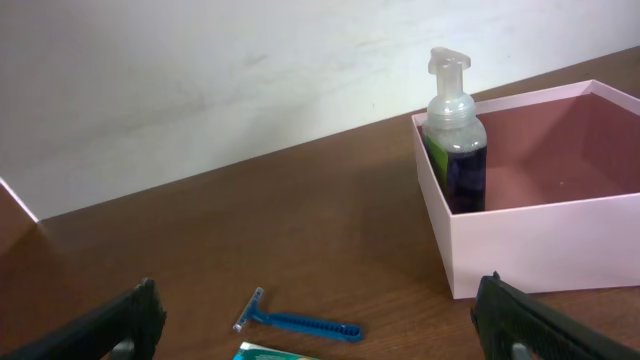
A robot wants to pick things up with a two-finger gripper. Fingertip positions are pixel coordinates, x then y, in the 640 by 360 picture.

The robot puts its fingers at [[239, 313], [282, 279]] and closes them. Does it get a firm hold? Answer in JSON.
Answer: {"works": false, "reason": "slips"}

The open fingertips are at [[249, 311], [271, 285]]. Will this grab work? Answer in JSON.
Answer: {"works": false, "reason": "finger_hits_object"}

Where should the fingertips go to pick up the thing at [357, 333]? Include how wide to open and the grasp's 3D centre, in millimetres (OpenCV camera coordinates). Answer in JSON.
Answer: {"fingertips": [[284, 350], [299, 302]], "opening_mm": 48, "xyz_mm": [-26, 129, 291]}

